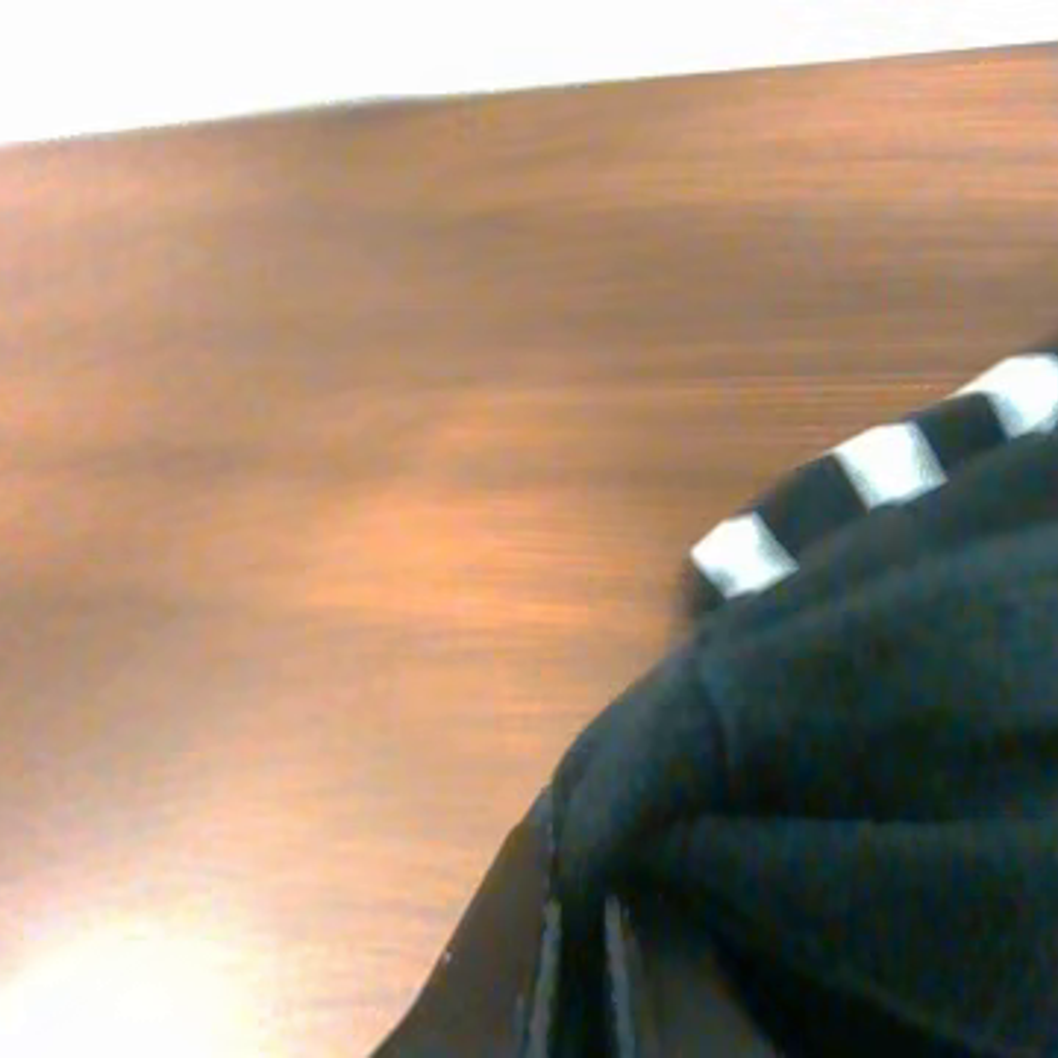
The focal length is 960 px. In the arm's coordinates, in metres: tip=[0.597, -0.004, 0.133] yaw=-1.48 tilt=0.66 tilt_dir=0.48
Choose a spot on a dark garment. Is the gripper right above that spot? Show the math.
Dark garment: pixel (1053, 789)
Going straight down, the gripper lands at: (740, 773)
Gap right in the picture ≈ 0.065 m
Gap up in the picture ≈ -0.001 m
Picture right, in the arm's axes = (cos(yaw), sin(yaw)) = (cos(-1.48), sin(-1.48)) = (0.091, -0.996)
Picture up, in the arm's axes = (-sin(yaw), cos(yaw)) = (0.996, 0.091)
Move = gap right * picture right + gap up * picture up = 0.065 * (0.091, -0.996) + (-0.001) * (0.996, 0.091) = (0.005, -0.065) m
Target = tip + move = (0.597, -0.004) + (0.005, -0.065) = (0.602, -0.069) m
Length of the move = sqrt(0.005^2 + (-0.065)^2) = 0.065 m
Lined up (within 0.02 m)? 0.065 >= 0.02, so no
